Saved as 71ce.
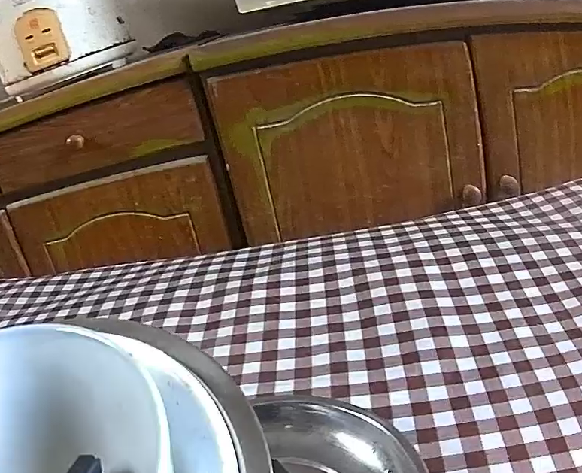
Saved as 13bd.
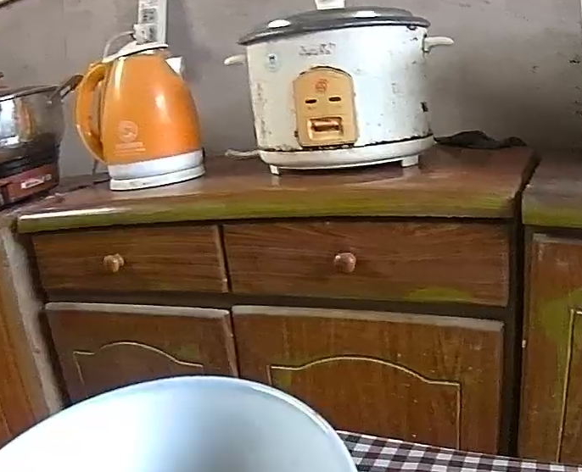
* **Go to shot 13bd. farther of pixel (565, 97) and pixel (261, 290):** Pixel (565, 97)
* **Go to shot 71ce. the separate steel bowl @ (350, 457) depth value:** 345 mm
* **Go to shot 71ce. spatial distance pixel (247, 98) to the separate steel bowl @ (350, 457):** 552 mm
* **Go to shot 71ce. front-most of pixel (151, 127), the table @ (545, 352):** The table @ (545, 352)
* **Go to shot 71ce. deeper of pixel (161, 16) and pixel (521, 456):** Pixel (161, 16)
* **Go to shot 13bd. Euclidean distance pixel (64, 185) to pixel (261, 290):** 619 mm
